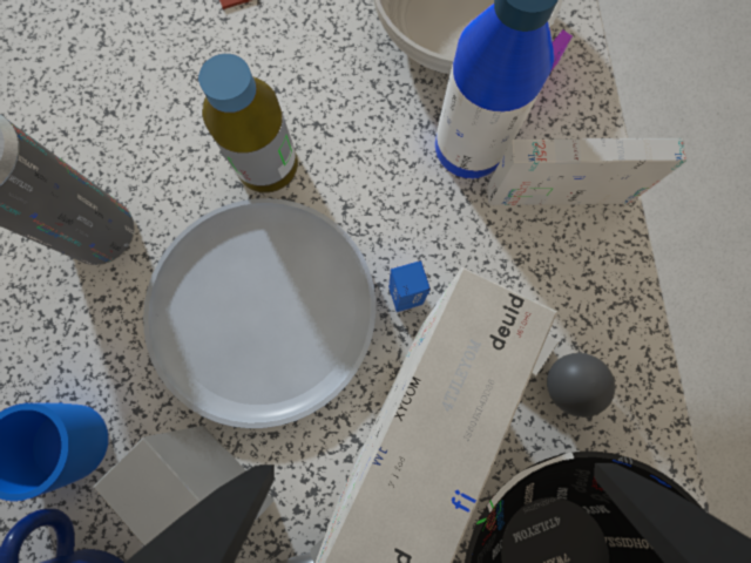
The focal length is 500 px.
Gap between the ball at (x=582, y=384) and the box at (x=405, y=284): 10 centimetres
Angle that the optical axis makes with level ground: 78 deg
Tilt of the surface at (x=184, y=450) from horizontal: 90 deg
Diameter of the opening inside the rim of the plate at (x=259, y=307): 16 centimetres
